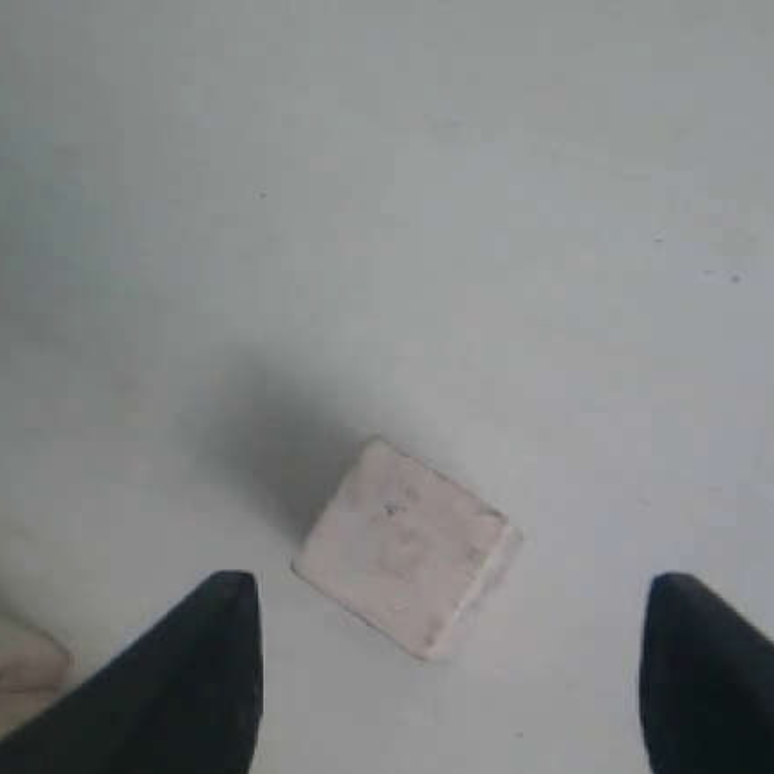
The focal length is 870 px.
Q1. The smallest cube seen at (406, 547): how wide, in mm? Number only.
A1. 43

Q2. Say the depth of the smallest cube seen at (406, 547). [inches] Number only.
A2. 8.1

